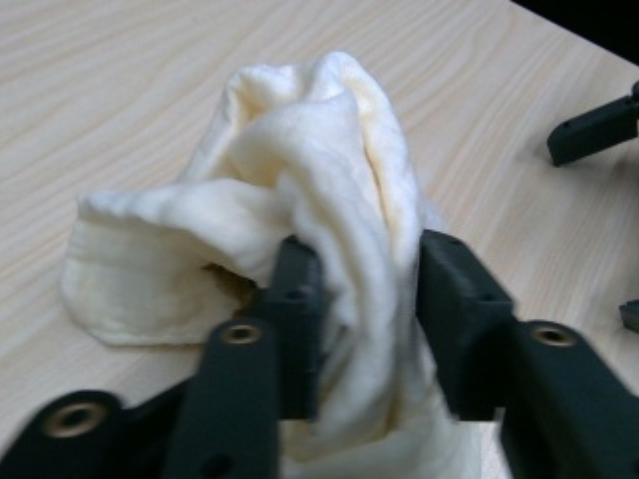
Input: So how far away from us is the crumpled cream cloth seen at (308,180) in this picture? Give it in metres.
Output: Approximately 0.096 m.
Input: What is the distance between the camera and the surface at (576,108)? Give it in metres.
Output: The depth is 0.260 m.
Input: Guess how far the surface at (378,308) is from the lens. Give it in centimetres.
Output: Looks like 9.0 cm.
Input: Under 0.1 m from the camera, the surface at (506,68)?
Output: Nope.
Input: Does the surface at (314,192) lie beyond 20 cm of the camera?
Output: Nope.
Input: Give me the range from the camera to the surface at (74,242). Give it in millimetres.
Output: Looks like 120 mm.
